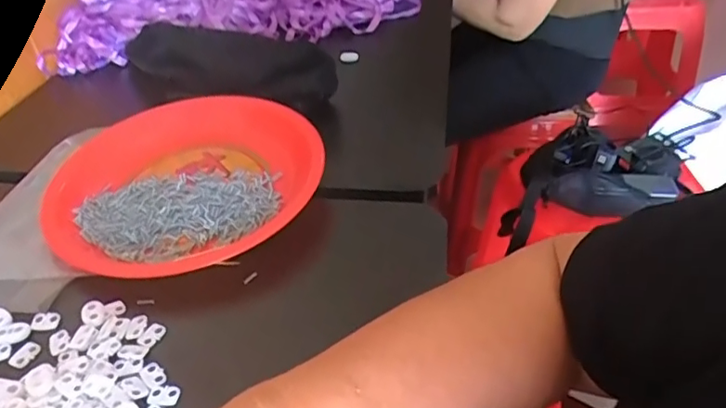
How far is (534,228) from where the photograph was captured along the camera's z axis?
911 millimetres

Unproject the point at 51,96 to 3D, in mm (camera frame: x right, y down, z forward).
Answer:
(-385, -133, 704)

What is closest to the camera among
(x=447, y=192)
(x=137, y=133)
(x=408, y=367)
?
(x=408, y=367)

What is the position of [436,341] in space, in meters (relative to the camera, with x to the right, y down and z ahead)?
(0.038, 0.071, 0.293)

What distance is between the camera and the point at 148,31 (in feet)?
2.068

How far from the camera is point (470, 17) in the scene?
3.486 ft

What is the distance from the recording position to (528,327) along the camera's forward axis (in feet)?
1.022

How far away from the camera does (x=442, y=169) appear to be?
3.768ft

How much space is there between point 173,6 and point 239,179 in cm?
31.7

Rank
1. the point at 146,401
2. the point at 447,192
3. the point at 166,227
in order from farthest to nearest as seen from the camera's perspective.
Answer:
the point at 447,192 > the point at 166,227 > the point at 146,401

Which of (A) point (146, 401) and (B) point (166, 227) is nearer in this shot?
(A) point (146, 401)

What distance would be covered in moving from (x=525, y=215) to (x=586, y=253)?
558 mm

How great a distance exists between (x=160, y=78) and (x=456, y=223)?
81.7cm

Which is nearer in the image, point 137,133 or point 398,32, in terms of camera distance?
point 137,133

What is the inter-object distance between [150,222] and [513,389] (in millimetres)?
304

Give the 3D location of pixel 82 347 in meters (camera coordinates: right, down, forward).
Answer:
(-0.184, 0.094, 0.373)

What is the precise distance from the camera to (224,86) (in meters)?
0.608

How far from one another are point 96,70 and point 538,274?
0.616 meters

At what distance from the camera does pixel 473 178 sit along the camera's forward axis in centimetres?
122.2

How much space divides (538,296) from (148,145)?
0.375 metres

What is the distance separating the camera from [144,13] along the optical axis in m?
0.697

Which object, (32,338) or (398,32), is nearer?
(32,338)

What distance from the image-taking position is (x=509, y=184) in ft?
3.446
